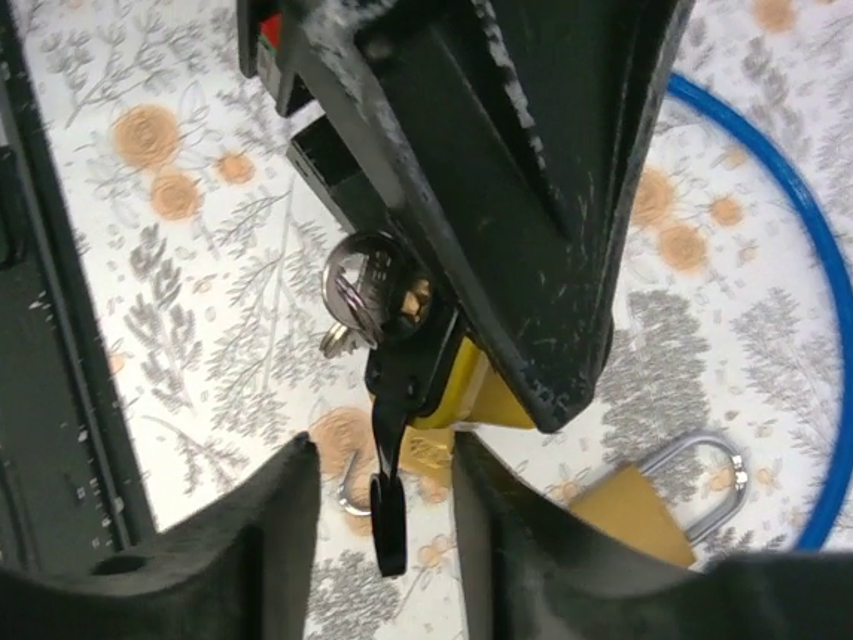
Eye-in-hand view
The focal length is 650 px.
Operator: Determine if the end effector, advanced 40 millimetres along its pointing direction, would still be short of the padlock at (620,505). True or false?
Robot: true
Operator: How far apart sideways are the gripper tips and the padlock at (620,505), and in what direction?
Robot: right 131 millimetres
